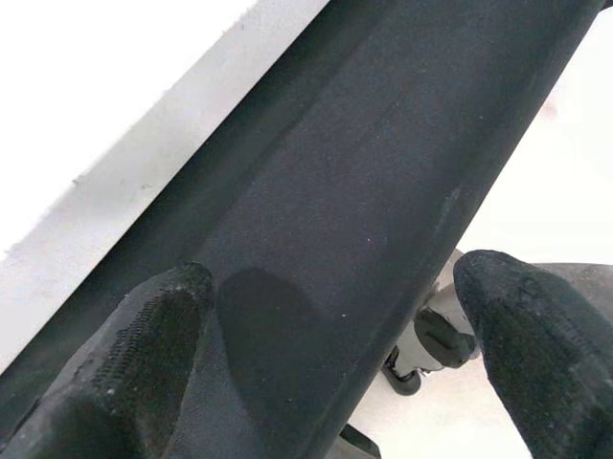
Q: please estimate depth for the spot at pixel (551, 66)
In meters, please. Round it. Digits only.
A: 0.14
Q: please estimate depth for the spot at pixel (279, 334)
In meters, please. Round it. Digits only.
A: 0.11
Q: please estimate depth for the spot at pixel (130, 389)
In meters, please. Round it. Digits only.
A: 0.06
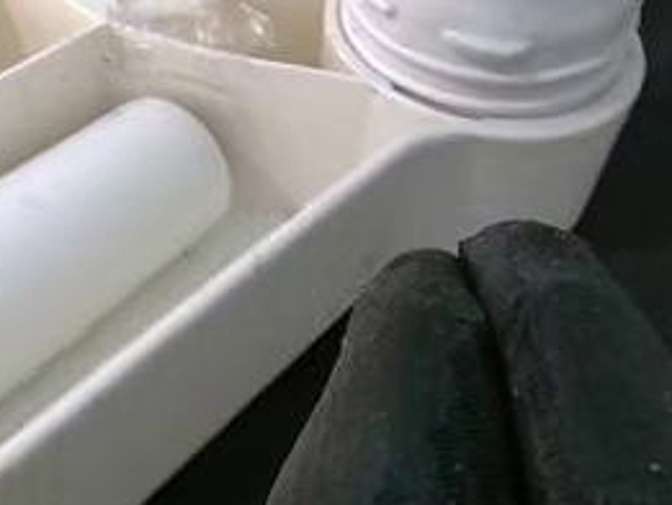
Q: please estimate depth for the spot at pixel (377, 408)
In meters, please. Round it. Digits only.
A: 0.07
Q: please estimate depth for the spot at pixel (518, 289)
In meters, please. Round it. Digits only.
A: 0.08
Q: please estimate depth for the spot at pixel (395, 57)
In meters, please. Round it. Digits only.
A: 0.18
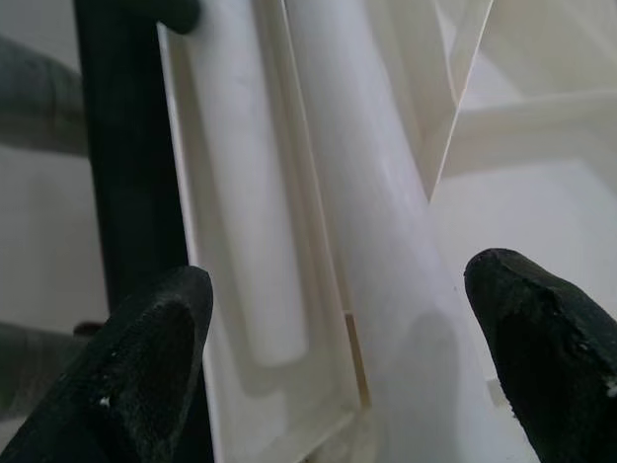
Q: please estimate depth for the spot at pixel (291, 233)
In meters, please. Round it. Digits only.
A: 0.16
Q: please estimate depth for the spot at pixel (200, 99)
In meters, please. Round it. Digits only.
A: 0.16
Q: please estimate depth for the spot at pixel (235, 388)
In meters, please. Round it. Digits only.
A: 0.17
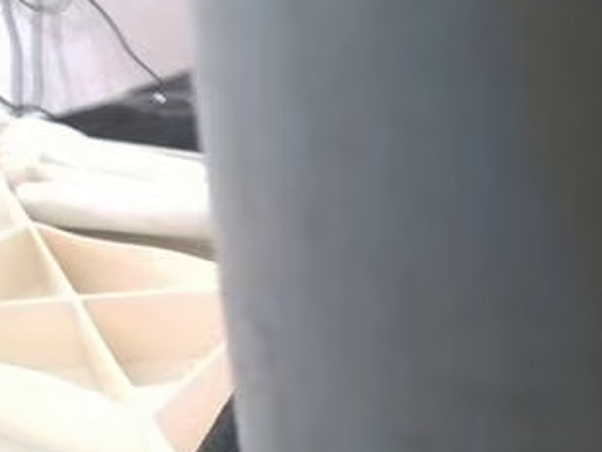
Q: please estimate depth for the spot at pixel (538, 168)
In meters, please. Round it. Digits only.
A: 0.04
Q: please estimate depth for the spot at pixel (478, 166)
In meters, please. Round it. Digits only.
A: 0.04
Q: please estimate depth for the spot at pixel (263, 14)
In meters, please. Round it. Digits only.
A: 0.04
